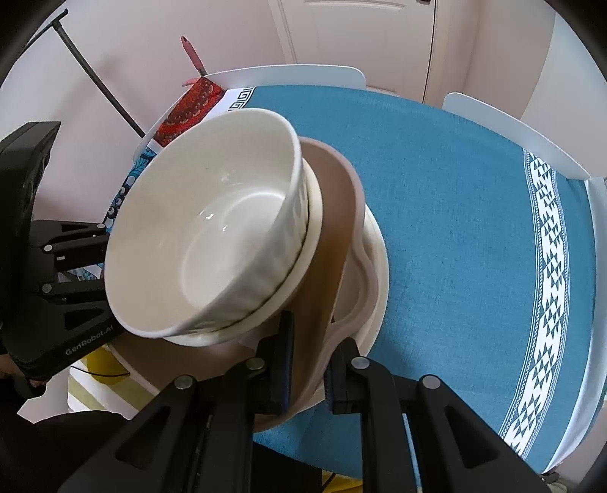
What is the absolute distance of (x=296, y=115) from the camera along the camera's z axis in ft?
0.780

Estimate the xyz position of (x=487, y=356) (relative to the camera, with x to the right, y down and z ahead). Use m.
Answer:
(0.144, 0.077, 0.129)

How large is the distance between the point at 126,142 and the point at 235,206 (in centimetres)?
71.0

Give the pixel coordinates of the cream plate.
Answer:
(378, 258)

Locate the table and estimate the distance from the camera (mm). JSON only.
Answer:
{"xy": [474, 212], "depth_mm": 167}

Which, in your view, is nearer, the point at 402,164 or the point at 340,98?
the point at 402,164

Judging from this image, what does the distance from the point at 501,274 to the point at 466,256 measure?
0.041 m

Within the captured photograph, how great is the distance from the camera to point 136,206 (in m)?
0.112

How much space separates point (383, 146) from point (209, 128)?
0.164 metres

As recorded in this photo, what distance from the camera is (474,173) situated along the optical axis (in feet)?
0.586

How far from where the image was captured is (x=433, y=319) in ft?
0.489

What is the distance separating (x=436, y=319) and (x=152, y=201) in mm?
212

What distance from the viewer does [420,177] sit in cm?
18.6

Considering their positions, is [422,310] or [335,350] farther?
[422,310]

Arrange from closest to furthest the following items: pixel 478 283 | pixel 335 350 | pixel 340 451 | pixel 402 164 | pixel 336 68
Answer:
pixel 335 350, pixel 340 451, pixel 478 283, pixel 402 164, pixel 336 68

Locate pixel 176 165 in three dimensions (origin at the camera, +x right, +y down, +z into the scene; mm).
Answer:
(-81, -59, 124)

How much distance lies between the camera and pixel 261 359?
0.079 meters

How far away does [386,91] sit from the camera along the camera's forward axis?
0.969 m

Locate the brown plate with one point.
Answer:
(334, 212)

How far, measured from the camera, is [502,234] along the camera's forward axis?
0.156 metres

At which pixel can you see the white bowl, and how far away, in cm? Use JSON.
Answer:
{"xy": [213, 243], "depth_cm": 14.3}
